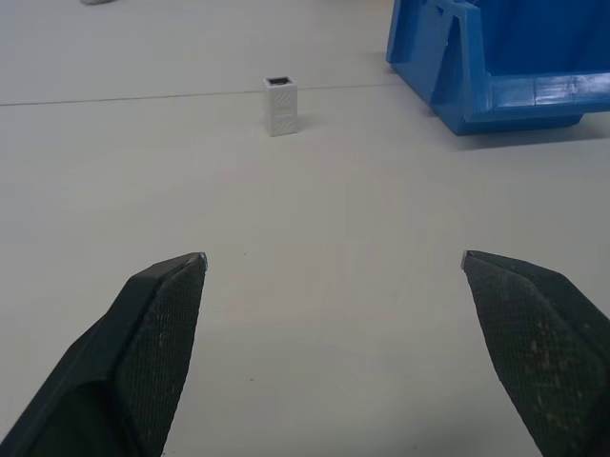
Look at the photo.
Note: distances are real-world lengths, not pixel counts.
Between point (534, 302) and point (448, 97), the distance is 213 millimetres.
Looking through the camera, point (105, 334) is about 63 millimetres away.
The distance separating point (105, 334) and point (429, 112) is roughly 283 millimetres.
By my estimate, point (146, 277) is 77 millimetres from the camera.
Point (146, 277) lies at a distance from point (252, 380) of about 46 millimetres.
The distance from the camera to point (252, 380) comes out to 104 millimetres.
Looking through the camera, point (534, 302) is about 72 millimetres away.
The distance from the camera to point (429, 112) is 290 millimetres.
